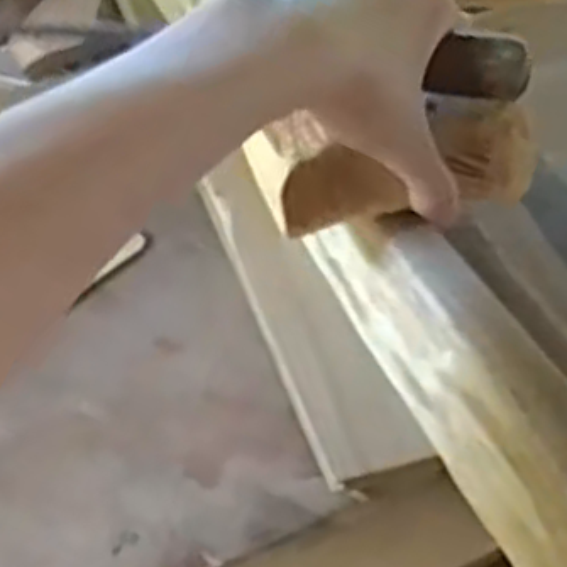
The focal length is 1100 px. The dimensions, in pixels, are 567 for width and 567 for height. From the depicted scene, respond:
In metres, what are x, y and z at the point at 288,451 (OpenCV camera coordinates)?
(0.002, 0.074, 0.489)

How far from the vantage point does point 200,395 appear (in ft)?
1.686

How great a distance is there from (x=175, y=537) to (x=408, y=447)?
0.346 feet

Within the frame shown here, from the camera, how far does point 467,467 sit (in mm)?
450

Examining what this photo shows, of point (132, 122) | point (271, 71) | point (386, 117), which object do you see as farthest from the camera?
point (386, 117)

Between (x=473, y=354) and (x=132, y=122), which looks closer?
(x=132, y=122)

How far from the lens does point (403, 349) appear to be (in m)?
0.482

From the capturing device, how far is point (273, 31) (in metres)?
0.385

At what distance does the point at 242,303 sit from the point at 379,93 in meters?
0.151

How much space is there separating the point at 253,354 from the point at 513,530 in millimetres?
156

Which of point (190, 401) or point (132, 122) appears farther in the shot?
point (190, 401)

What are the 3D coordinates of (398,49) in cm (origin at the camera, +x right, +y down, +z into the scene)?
(4.6, -9.3, 43.8)

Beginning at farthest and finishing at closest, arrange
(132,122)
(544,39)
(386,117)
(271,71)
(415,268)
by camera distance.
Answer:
1. (544,39)
2. (415,268)
3. (386,117)
4. (271,71)
5. (132,122)

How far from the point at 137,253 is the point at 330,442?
0.545 feet

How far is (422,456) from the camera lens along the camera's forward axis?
472mm

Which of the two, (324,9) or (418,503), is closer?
(324,9)

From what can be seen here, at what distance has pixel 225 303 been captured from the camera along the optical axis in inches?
21.51

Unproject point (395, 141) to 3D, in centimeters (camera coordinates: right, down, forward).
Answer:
(4.6, -5.9, 45.4)

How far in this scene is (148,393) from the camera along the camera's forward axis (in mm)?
516

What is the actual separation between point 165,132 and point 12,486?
20.0cm

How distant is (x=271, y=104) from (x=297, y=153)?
0.087 metres

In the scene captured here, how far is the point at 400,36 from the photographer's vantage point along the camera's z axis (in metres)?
0.438

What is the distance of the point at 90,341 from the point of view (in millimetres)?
539
